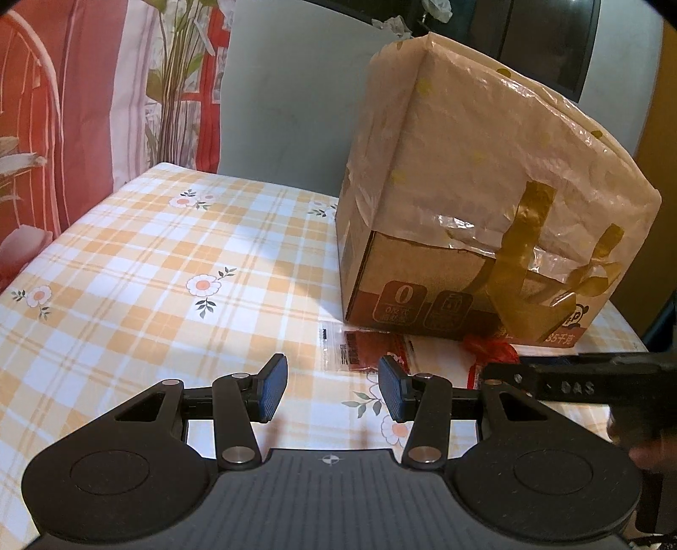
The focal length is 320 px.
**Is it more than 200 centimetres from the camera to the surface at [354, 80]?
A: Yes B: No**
B: No

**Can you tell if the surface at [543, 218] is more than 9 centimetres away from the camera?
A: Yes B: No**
A: Yes

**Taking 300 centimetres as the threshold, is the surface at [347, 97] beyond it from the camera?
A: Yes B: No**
B: No

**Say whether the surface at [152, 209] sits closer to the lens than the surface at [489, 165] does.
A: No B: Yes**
A: No

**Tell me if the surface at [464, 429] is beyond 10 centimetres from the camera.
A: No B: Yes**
B: Yes

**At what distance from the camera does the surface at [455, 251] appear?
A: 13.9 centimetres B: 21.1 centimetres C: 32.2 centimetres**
B: 21.1 centimetres

